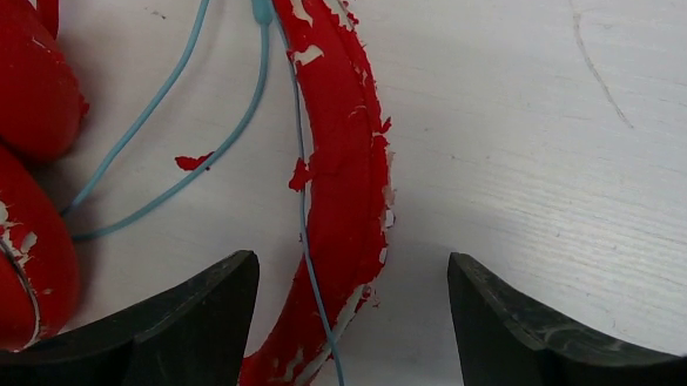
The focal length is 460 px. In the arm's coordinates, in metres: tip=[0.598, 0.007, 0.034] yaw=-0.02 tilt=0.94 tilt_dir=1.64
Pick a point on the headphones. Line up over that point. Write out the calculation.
Headphones: pixel (42, 105)
Where the gripper would land: (350, 263)
Error right in the image ≈ -0.096 m
Error up in the image ≈ 0.051 m
Image right, in the arm's axes = (cos(yaw), sin(yaw)) = (cos(-0.02), sin(-0.02)) = (1.000, -0.020)
Image up, in the arm's axes = (-sin(yaw), cos(yaw)) = (0.020, 1.000)
Move = error right × image right + error up × image up = -0.096 × (1.000, -0.020) + 0.051 × (0.020, 1.000) = (-0.095, 0.053) m
Goal = tip + move = (0.598, 0.007) + (-0.095, 0.053) = (0.503, 0.060) m
Length of the move = √((-0.095)² + 0.053²) = 0.109 m
Lined up before the move (within 0.02 m)? 0.109 ≥ 0.02, so no
